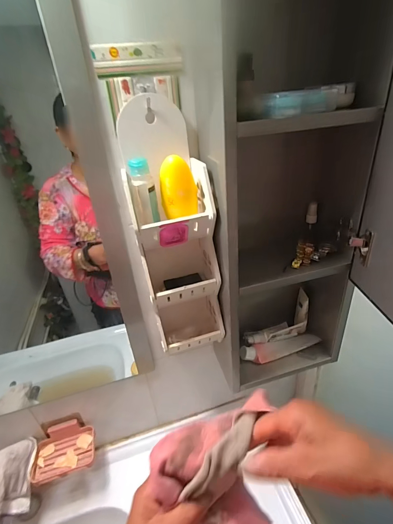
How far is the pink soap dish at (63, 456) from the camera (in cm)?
62.8
